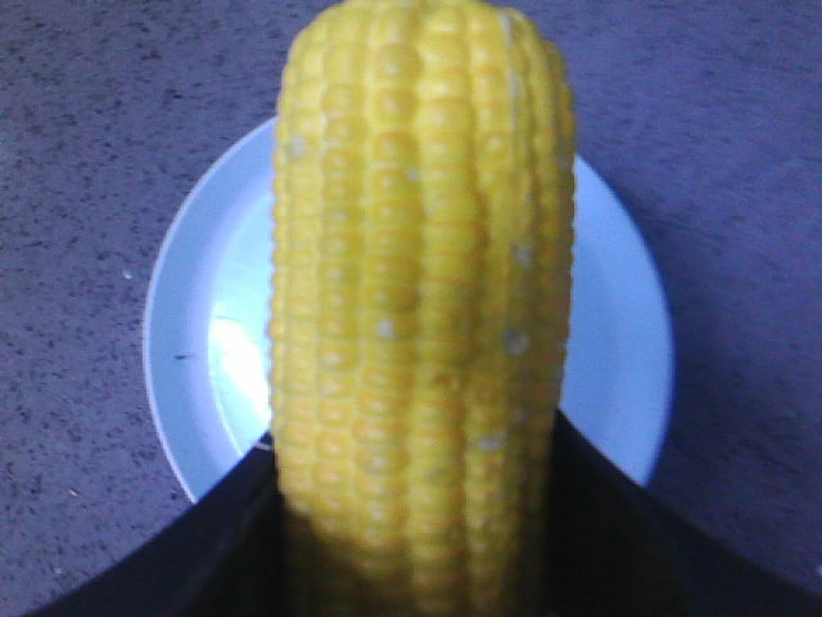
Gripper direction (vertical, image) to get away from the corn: down.
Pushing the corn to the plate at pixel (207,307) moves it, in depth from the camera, farther
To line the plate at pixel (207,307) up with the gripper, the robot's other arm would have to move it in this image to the right.
